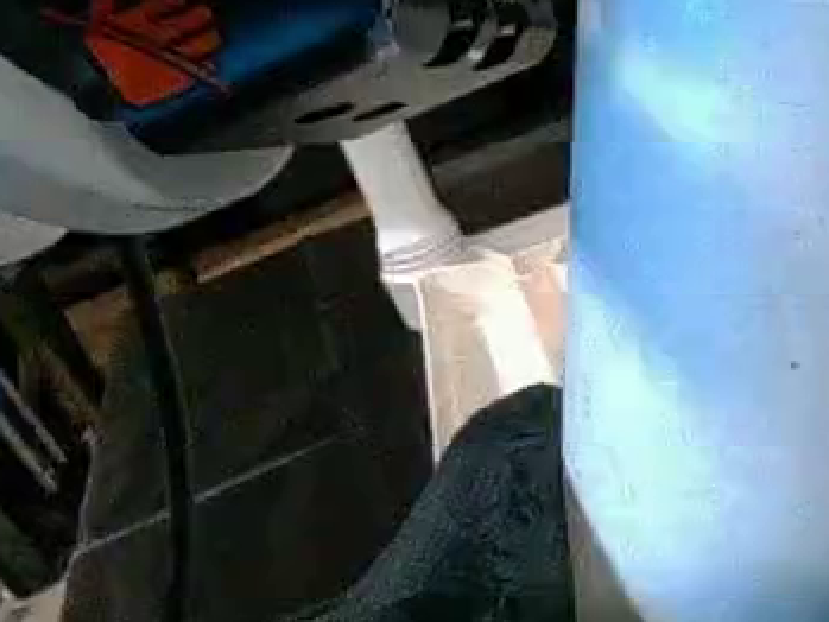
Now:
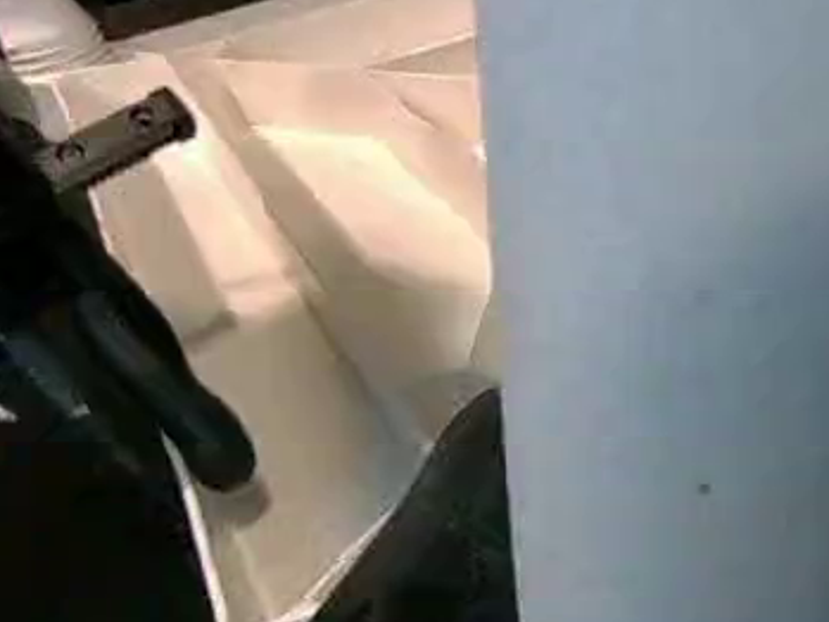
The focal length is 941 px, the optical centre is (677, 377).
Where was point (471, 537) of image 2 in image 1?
on the gripper
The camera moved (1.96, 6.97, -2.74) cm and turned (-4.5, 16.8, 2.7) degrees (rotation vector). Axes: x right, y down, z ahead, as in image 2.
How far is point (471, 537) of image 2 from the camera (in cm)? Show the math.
Match in image 1: it moves with the camera, so can't triangulate
Depth ≈ 8.1 cm
